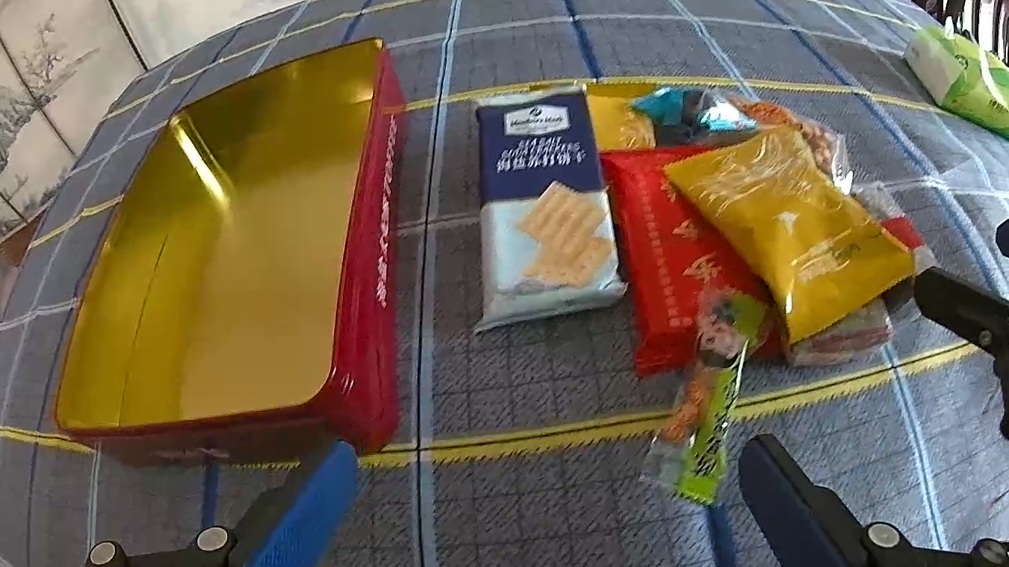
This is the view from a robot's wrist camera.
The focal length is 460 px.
1. Sweeping sideways from the photo's centre, which direction gets you to the red pack near <673, 252> before you hit the edge, right or left?
1: left
2: right
2
2. Which way, right or left, is the wrong direction to pan the camera to centre the red pack near <673, 252>?
1: left
2: right
1
